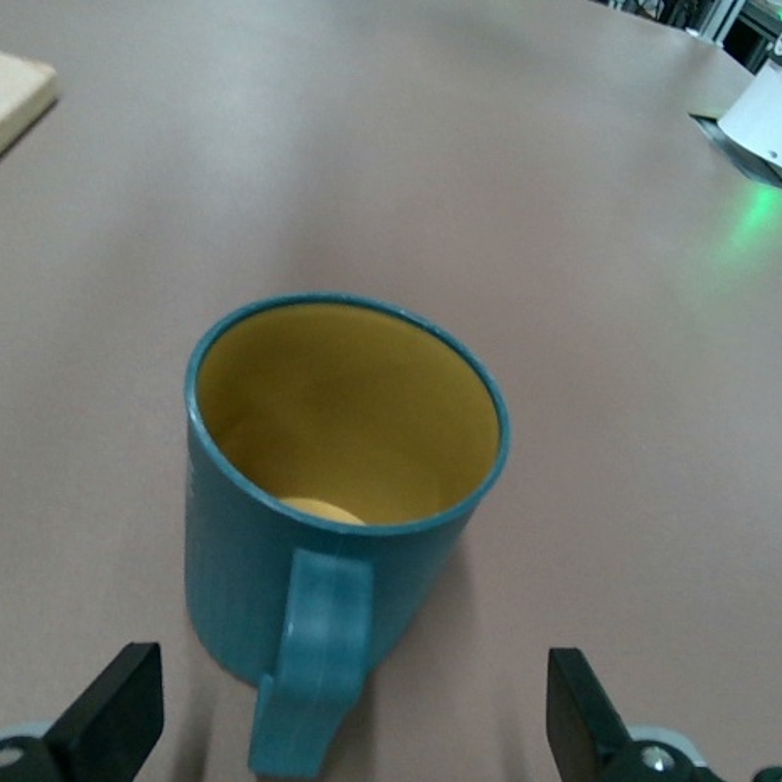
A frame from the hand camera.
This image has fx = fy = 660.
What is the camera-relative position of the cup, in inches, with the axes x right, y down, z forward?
-0.6, 0.2, 8.6

